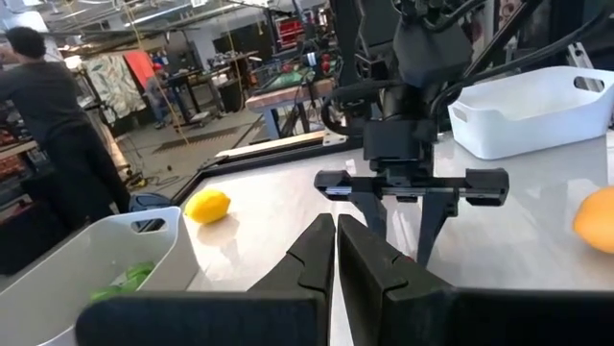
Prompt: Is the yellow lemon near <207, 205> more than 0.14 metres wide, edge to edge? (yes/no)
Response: No

